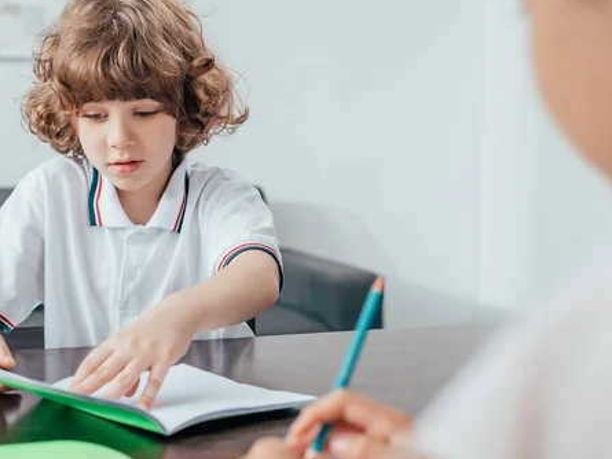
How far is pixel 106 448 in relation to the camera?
860mm

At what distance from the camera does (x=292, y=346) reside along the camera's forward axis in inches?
52.2

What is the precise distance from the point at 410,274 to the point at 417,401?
9.68ft

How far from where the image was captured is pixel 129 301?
1570 millimetres

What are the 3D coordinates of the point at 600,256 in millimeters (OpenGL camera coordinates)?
(96, -9, -347)

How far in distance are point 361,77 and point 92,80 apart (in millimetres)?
2499

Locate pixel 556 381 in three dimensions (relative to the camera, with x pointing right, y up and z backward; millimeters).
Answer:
(78, -47, -331)

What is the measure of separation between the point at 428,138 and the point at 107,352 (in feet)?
9.82

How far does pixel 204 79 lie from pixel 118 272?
1.04 ft

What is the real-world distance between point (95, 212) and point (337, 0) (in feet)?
7.90

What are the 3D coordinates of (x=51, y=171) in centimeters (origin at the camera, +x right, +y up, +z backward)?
(-38, 9, -158)

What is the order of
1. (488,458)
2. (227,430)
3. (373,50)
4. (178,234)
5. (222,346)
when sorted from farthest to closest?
(373,50) > (178,234) > (222,346) > (227,430) > (488,458)

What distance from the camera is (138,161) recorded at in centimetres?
144

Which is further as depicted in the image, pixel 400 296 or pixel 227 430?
pixel 400 296

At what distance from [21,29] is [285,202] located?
108 centimetres

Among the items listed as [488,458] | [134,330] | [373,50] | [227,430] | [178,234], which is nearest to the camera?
[488,458]

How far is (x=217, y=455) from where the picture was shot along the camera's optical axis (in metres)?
0.88

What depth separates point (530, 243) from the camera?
369cm

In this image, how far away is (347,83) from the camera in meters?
3.84

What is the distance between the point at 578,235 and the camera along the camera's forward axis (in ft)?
11.3

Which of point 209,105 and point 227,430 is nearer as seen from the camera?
point 227,430

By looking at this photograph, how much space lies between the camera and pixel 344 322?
9.03 feet

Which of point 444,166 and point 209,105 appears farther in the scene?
point 444,166
